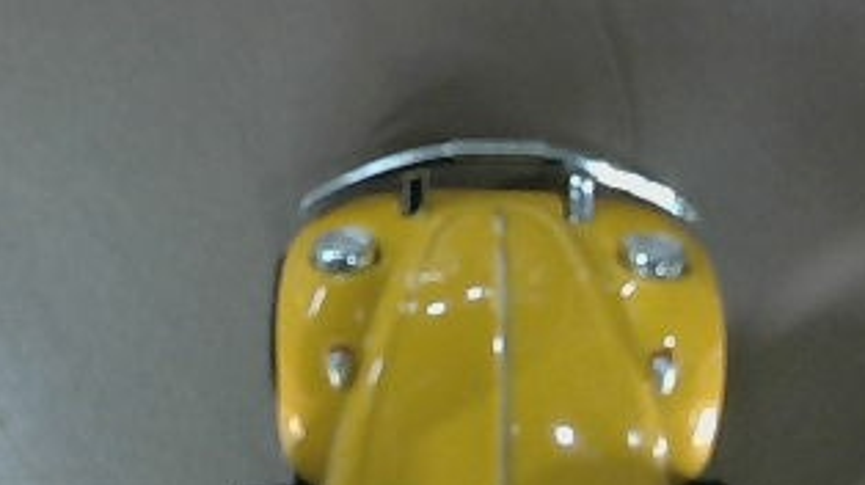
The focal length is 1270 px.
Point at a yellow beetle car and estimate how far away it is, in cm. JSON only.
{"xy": [499, 312], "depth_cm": 14.0}
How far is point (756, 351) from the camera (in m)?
0.155
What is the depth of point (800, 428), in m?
0.156
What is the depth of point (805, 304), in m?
0.153
